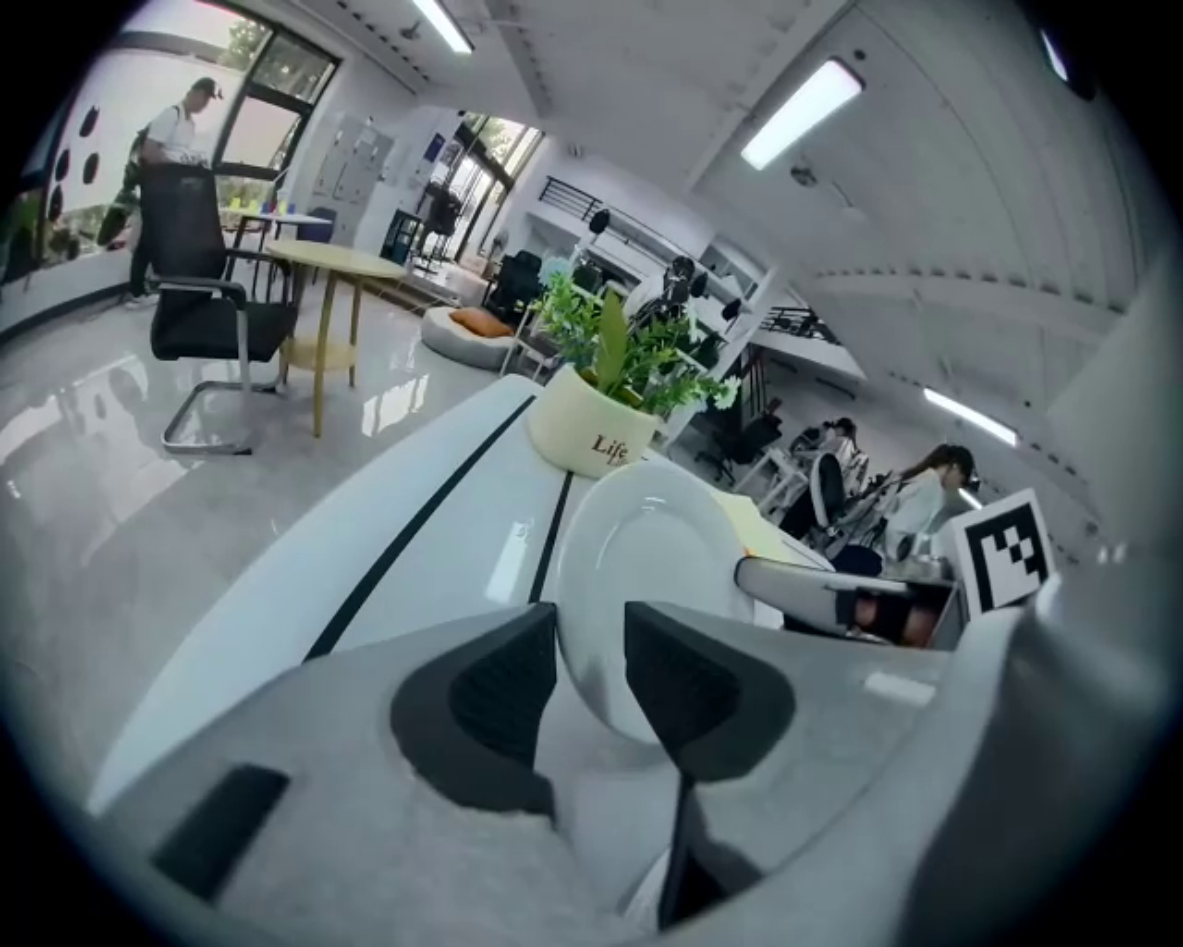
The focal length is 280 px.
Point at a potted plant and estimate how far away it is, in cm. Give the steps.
Location: (597, 415)
Edge pixels: (587, 475), (643, 328)
Apparent span = sqrt((643 - 587)**2 + (475 - 328)**2) = 157 px
Physical span ~ 14.5 cm
Depth = focal length * physical span / apparent span = 280 * 14.5 / 157 = 25.9 cm
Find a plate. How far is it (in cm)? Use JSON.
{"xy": [651, 533], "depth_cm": 14.5}
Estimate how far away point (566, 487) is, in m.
0.238
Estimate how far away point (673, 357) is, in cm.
24.3
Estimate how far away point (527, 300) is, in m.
2.879
